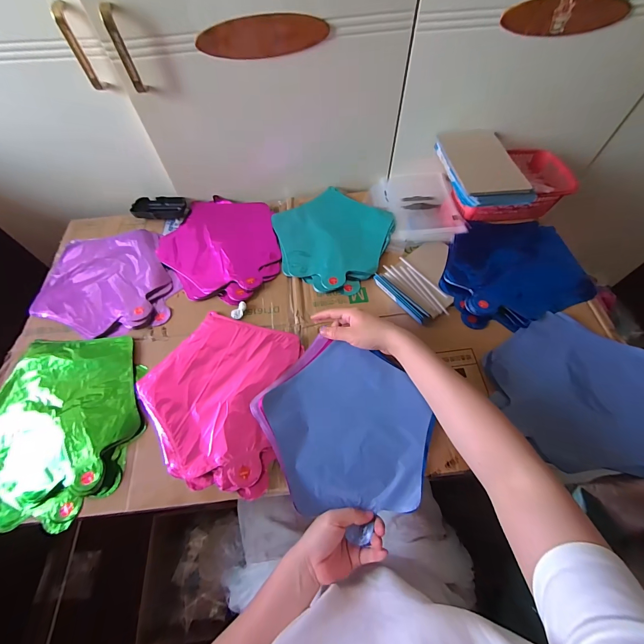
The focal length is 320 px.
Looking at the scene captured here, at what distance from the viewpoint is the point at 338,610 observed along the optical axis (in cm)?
33.0

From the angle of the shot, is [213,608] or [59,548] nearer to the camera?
[213,608]

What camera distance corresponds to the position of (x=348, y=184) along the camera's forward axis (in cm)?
71.2

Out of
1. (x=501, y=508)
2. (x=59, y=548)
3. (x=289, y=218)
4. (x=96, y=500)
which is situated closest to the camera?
(x=501, y=508)

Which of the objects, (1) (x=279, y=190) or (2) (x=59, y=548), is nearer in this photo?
(1) (x=279, y=190)

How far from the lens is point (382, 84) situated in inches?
22.50

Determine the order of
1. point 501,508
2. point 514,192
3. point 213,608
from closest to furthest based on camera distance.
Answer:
point 501,508 → point 514,192 → point 213,608

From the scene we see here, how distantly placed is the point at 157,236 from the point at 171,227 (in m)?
0.036

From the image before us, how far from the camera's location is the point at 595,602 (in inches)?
9.04

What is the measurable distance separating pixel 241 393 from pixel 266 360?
61 mm

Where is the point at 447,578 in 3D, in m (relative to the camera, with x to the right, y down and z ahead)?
(0.191, 0.391, 0.486)

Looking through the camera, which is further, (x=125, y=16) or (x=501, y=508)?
(x=125, y=16)

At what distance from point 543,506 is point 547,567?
54 millimetres

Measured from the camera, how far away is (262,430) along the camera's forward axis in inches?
17.66

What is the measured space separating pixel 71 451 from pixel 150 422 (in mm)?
105

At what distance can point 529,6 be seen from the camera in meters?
0.481

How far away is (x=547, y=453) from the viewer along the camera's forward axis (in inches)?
17.37

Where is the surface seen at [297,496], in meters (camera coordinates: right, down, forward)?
(-0.032, 0.228, 0.418)

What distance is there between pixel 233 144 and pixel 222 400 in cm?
49.5

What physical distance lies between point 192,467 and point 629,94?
101.9 centimetres

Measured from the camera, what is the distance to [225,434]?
44.5 centimetres

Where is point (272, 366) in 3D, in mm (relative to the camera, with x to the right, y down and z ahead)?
(-78, 69, 499)

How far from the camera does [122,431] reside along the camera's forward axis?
0.460 meters
